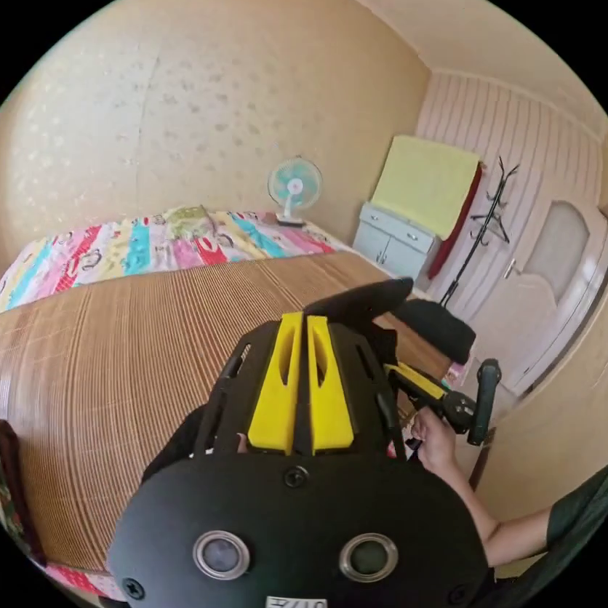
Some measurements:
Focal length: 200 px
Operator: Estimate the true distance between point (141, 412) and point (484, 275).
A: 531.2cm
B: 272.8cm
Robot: B
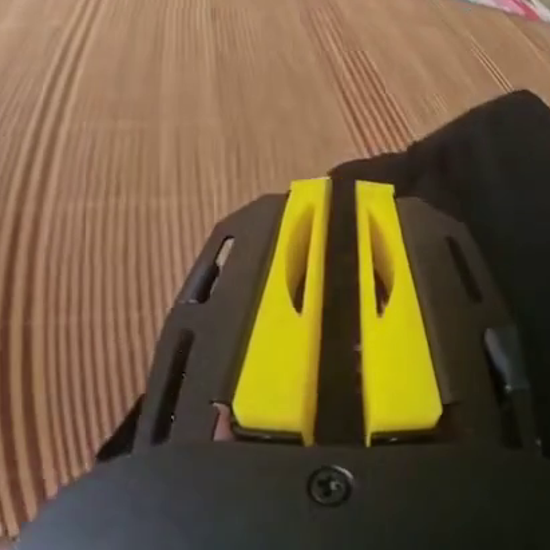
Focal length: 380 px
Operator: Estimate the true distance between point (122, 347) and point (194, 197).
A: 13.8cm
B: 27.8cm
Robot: A
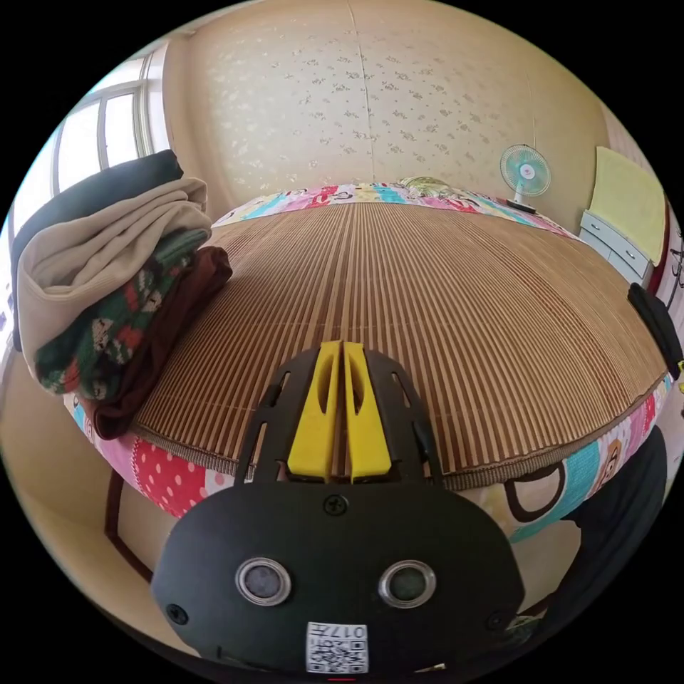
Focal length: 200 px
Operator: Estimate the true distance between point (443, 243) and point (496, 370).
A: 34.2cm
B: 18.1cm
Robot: A
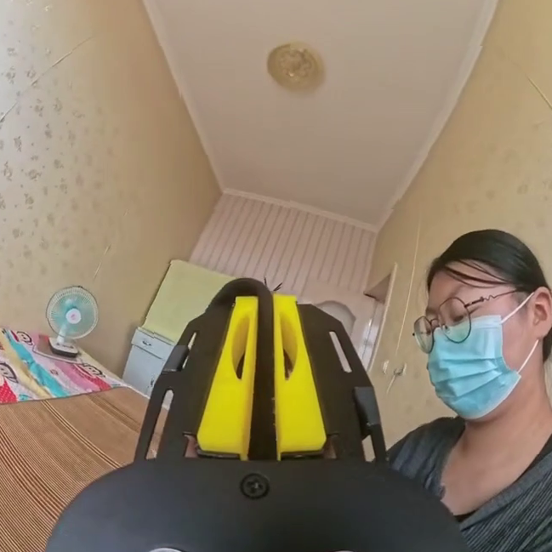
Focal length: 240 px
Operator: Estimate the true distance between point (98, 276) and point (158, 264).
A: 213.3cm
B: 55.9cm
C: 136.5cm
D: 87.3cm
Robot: D
